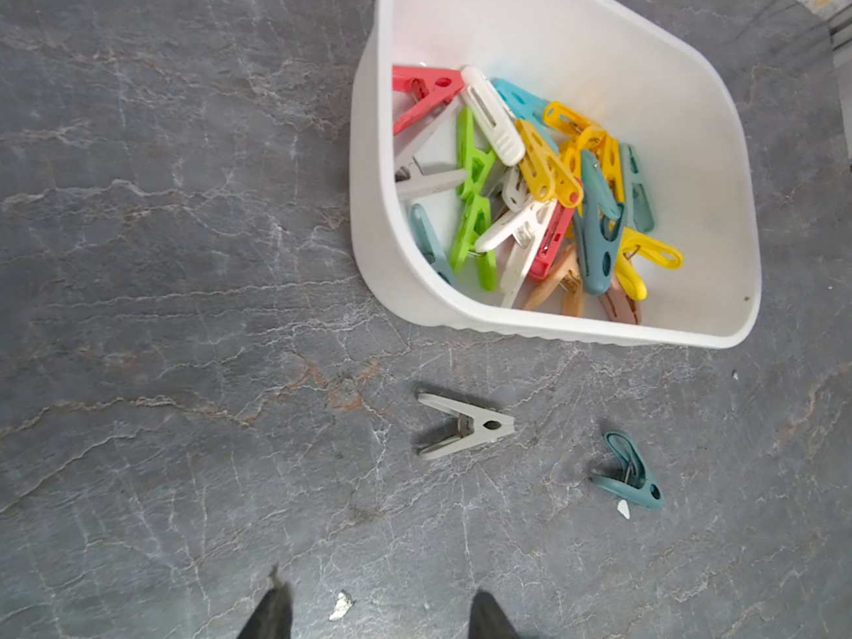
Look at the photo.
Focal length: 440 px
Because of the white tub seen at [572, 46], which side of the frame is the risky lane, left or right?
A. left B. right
B.

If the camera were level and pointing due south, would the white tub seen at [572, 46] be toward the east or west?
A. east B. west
B.

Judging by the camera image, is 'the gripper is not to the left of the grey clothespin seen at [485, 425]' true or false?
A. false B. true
A.

